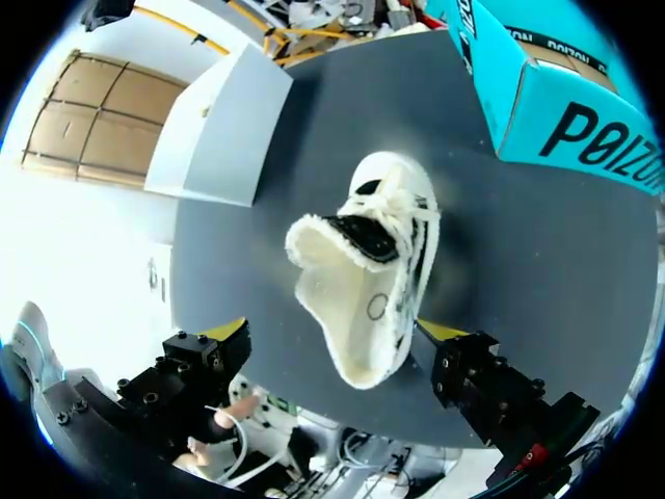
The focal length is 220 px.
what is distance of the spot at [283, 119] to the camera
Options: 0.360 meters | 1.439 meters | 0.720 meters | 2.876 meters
0.360 meters
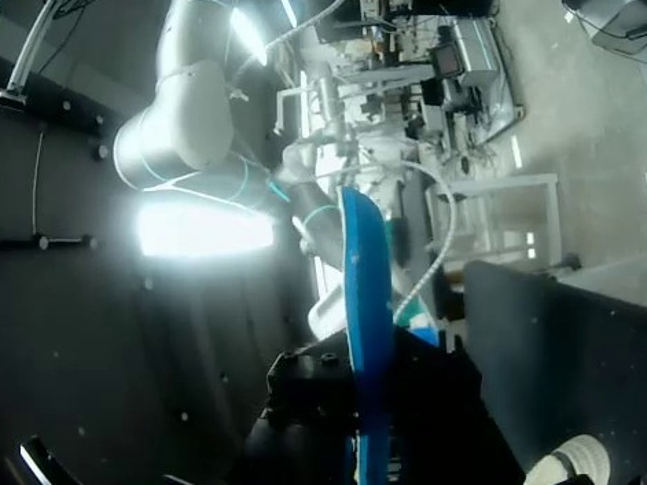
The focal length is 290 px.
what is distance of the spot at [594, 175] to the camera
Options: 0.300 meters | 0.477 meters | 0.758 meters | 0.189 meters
0.758 meters
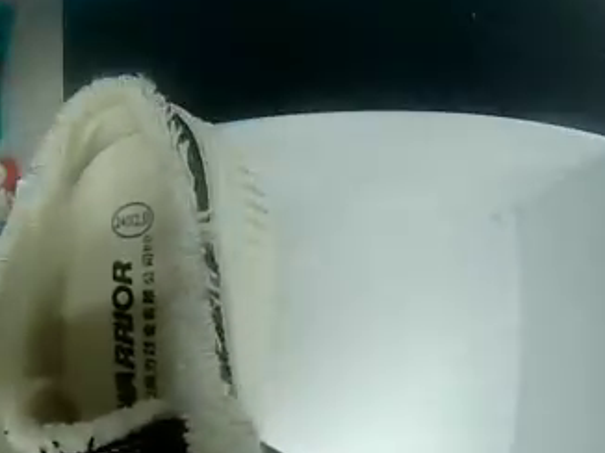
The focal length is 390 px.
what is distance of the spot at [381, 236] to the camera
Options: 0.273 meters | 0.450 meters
0.273 meters
